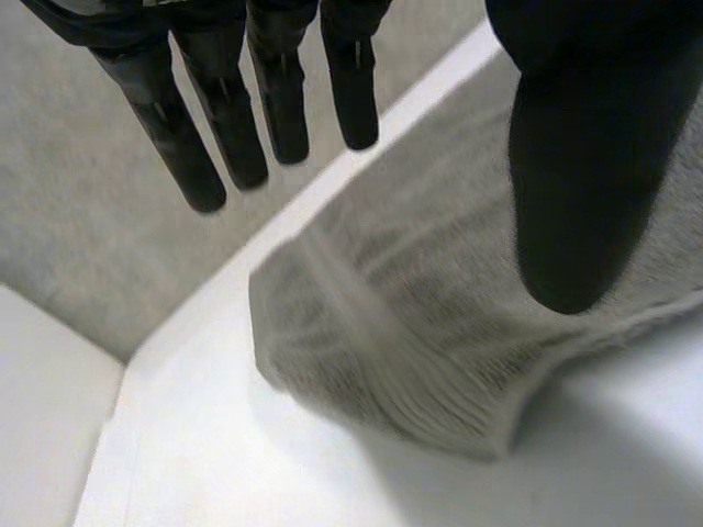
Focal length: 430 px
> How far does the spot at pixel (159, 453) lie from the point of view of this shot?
roughly 35.1cm
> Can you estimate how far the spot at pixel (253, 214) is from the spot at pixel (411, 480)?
roughly 53.4cm
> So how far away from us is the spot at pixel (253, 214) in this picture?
roughly 65.6cm
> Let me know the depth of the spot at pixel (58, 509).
roughly 37.2cm
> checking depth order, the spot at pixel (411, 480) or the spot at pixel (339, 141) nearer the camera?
the spot at pixel (411, 480)
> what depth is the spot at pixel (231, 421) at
roughly 31.3cm
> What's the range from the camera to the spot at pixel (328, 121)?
roughly 65.4cm
